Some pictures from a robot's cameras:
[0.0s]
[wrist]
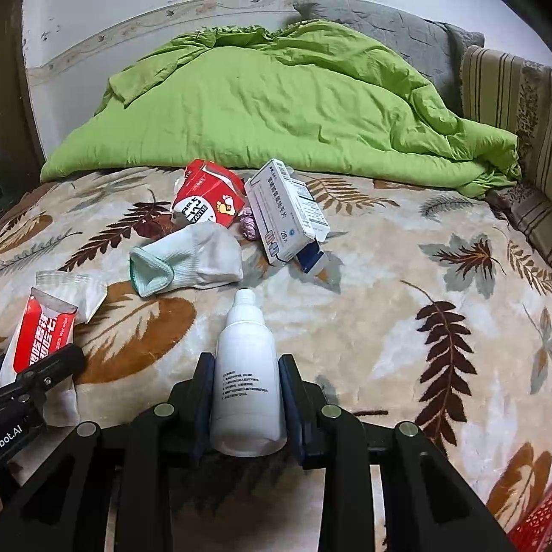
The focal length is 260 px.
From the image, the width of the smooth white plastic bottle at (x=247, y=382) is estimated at 2.6cm.
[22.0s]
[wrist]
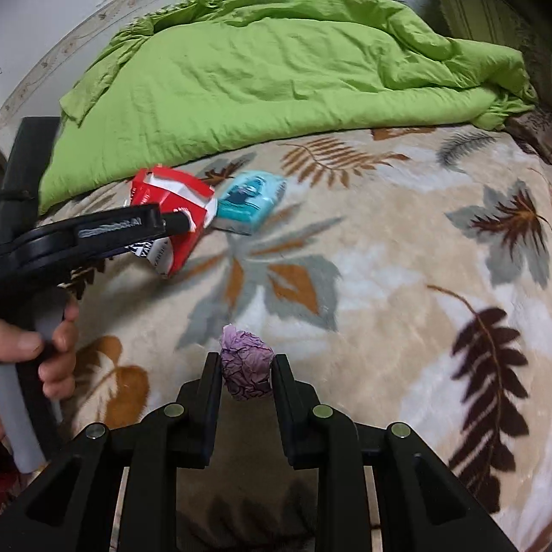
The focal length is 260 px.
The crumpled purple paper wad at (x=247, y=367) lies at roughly 10.8cm from the camera.
